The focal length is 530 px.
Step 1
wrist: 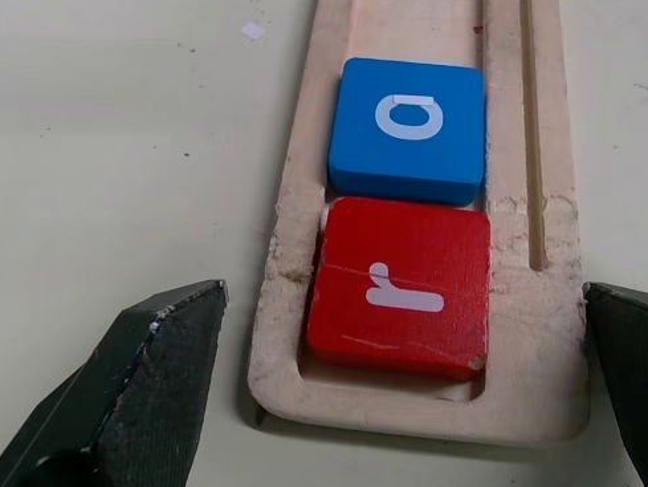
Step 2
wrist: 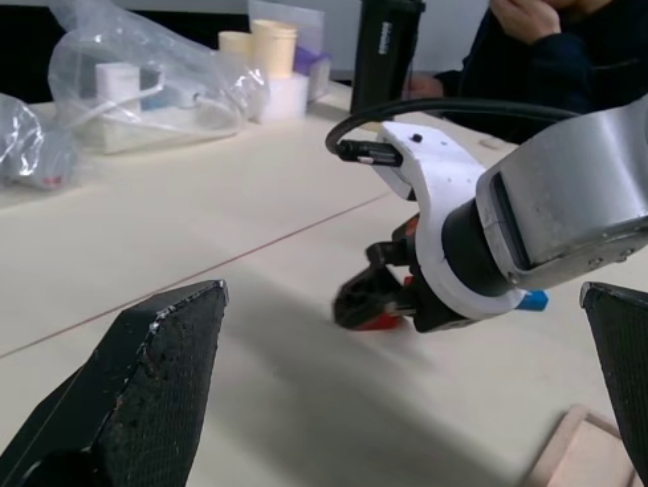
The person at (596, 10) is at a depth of 0.817 metres.
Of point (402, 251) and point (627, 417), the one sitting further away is point (402, 251).
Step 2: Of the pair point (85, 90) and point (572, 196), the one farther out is point (85, 90).
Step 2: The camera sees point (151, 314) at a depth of 0.075 metres.
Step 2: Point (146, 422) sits 0.068 metres from the camera.
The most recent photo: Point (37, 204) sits 0.443 metres from the camera.
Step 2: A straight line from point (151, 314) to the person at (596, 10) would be 0.958 metres long.
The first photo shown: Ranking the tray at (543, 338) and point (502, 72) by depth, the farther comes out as point (502, 72).
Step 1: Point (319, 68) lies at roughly 0.133 metres from the camera.
